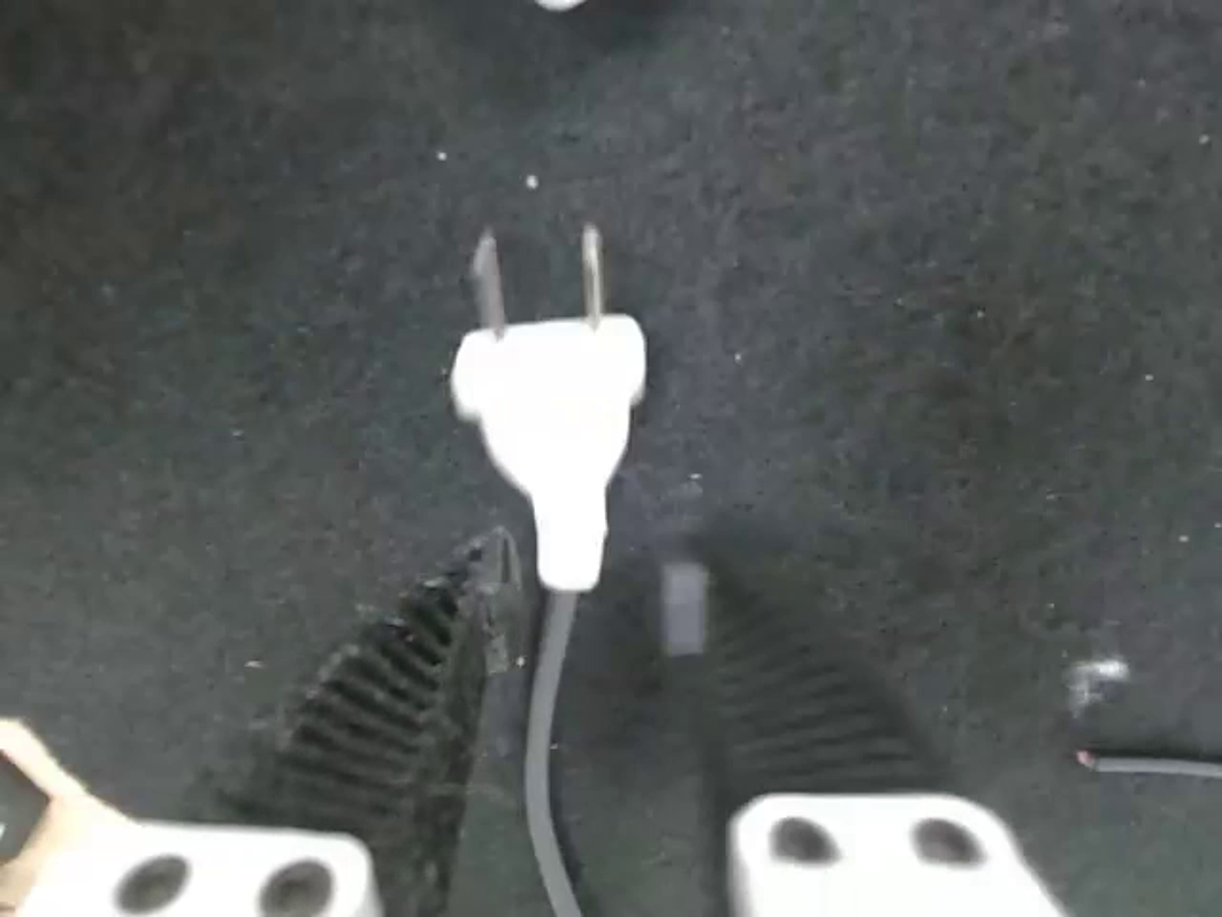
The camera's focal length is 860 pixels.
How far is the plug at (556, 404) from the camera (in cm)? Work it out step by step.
Actual span ≈ 2.5 cm
Edges: (453, 386), (628, 418)
Apparent span = √((628 − 453)² + (418 − 386)²) = 178 px
Distance = focal length × actual span / apparent span = 860 × 2.5 / 178 = 12.1 cm
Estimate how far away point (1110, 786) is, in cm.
16.7
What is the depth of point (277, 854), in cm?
7.2
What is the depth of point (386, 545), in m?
0.132
